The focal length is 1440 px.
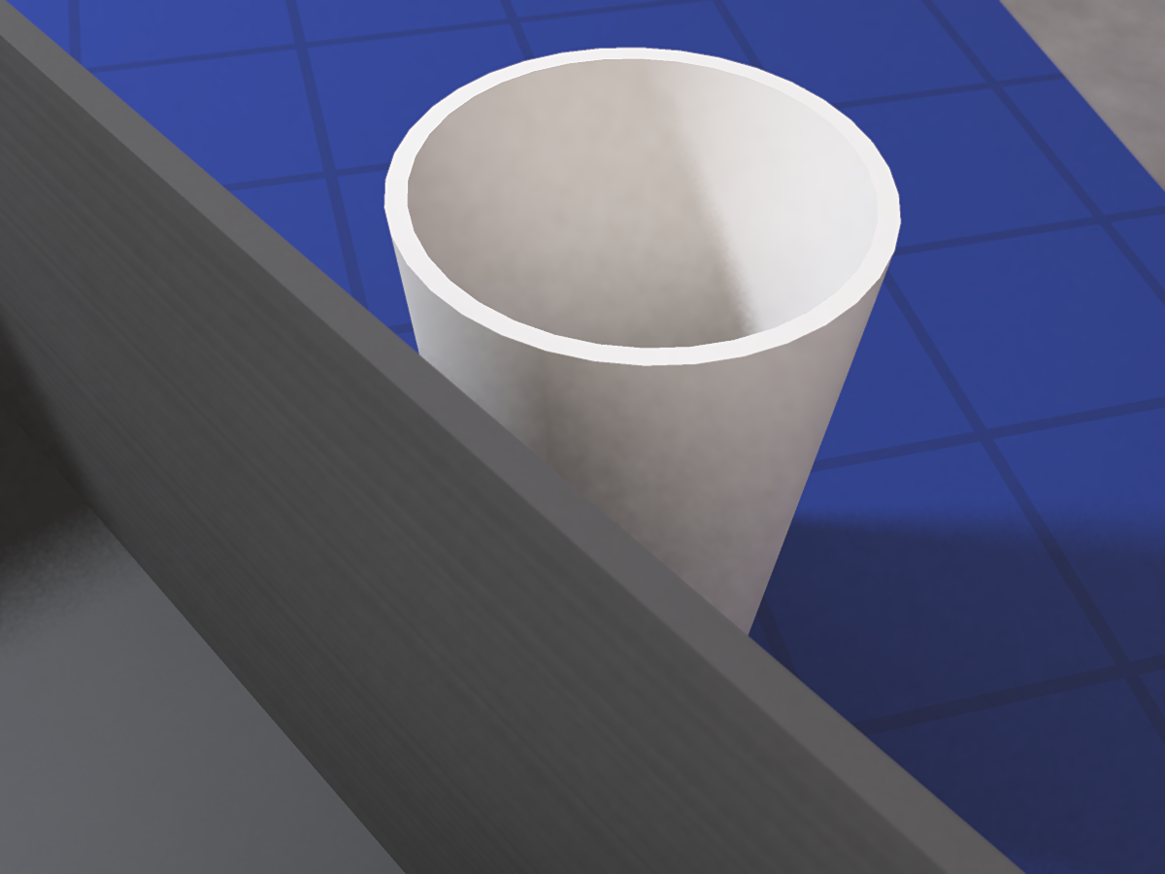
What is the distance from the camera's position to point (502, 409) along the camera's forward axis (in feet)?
0.616

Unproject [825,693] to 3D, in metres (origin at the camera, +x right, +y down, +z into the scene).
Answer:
(0.043, 0.045, 0.255)

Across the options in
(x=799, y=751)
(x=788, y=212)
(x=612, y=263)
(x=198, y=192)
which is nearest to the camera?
(x=799, y=751)

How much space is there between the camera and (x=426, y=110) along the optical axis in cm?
37.5

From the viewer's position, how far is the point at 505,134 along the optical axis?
218 mm

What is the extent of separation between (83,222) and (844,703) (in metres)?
0.149

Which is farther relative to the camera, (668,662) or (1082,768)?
(1082,768)

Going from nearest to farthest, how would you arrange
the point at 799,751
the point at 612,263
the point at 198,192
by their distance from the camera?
the point at 799,751, the point at 198,192, the point at 612,263

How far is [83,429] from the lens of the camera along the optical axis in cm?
24.7

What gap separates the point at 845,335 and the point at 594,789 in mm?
70

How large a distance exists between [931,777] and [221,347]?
143mm

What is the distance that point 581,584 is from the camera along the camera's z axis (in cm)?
12.6

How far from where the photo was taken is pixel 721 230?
0.763ft

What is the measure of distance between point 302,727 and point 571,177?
98 mm

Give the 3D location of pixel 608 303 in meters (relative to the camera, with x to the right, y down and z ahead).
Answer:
(0.004, -0.023, 0.247)

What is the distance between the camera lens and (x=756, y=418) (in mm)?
186

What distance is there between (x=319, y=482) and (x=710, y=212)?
0.093 metres

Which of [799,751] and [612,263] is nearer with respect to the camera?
[799,751]

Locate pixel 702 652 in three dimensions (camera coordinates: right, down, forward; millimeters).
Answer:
(10, 17, 115)

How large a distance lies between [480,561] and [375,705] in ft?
0.198

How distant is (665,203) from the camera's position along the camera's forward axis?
23.3 cm

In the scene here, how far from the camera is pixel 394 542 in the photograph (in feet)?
0.514
